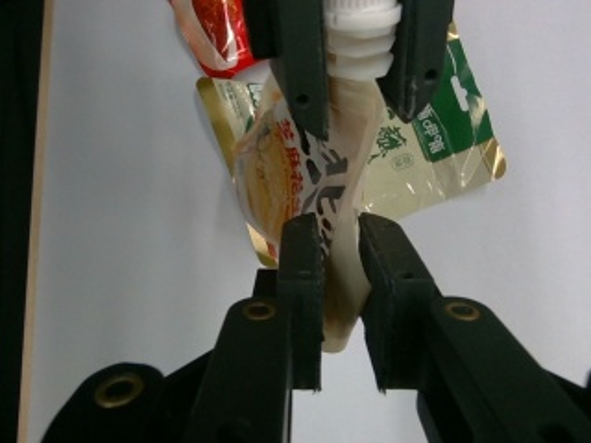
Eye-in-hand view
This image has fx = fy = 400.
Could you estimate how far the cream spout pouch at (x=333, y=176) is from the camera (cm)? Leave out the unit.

10.6

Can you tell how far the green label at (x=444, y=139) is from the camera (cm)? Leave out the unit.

27.2

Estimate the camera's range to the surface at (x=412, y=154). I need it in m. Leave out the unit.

0.272

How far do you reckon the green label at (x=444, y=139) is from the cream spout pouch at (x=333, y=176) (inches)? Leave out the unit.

7.7

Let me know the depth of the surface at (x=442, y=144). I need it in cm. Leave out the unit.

27.2

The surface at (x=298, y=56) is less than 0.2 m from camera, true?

yes

